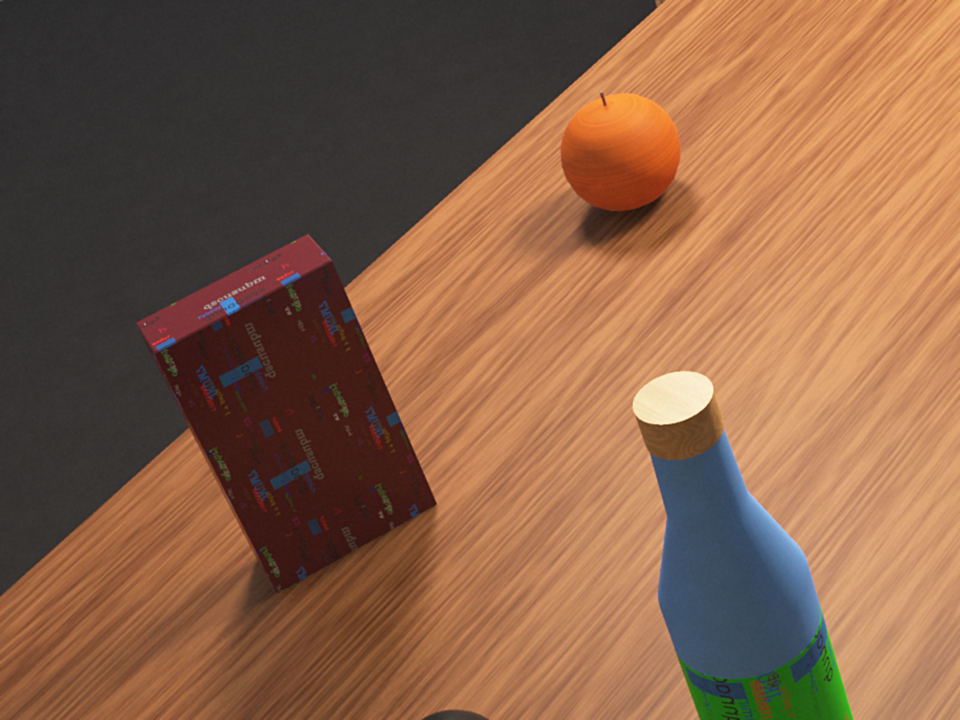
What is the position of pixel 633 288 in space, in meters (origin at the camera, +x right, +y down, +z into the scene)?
(0.096, -0.045, 1.169)

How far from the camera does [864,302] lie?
1.081 meters

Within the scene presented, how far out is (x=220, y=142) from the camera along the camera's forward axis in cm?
346.8

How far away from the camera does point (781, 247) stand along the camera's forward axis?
115.4 centimetres

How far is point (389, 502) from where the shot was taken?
1.040m

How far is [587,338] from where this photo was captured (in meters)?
1.141

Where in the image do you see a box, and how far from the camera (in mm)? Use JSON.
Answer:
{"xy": [290, 410], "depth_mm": 989}

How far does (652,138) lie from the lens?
1201 mm

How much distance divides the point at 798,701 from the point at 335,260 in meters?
2.295

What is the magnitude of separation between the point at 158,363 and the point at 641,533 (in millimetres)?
266

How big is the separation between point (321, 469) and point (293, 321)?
0.092 m

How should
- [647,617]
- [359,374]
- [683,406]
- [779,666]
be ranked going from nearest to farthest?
[683,406] < [779,666] < [647,617] < [359,374]

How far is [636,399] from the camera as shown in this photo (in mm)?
682

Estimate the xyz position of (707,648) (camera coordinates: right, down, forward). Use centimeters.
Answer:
(8.7, 11.0, 71.2)

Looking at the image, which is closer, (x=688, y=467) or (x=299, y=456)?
(x=688, y=467)

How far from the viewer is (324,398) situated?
0.995m

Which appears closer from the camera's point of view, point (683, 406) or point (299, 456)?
point (683, 406)

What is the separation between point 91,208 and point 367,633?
8.365 feet
